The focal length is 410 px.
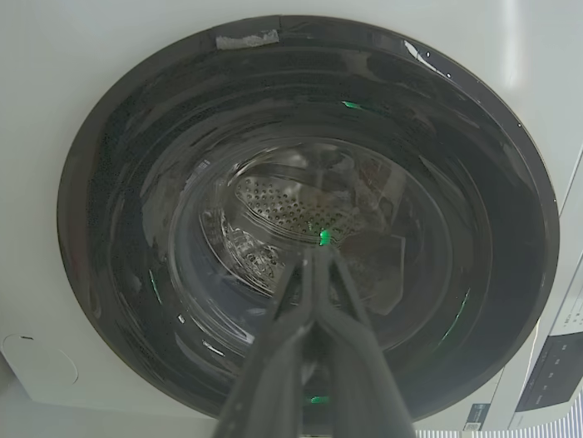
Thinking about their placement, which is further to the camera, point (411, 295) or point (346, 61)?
point (411, 295)

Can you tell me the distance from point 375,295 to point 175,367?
0.875 ft

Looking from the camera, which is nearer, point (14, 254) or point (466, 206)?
point (466, 206)

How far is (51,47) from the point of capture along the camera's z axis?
0.373 metres

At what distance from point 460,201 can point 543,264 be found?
107mm

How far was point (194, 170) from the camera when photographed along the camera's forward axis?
41.1 cm

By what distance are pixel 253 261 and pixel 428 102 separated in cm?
30.1

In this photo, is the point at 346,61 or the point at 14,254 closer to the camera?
the point at 346,61

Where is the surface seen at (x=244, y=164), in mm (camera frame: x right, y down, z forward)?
(-49, -58, 438)

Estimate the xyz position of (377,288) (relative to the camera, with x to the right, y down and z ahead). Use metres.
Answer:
(0.108, 0.088, 0.505)

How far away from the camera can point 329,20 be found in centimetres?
30.8

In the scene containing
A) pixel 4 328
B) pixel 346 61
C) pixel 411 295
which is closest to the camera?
pixel 346 61

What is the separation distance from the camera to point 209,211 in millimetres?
486

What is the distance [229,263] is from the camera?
534 mm

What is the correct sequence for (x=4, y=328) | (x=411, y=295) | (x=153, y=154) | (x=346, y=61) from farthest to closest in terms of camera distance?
(x=4, y=328)
(x=411, y=295)
(x=153, y=154)
(x=346, y=61)

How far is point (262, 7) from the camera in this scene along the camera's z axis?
0.323 meters

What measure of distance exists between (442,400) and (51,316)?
1.717ft

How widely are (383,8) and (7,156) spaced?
398mm

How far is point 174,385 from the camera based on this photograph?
0.519 m

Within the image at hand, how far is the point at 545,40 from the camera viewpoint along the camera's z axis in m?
0.308

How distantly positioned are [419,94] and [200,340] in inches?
15.03

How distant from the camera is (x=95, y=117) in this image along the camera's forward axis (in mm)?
364

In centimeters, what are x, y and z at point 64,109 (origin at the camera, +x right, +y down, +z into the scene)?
(-21.3, -10.3, 39.9)
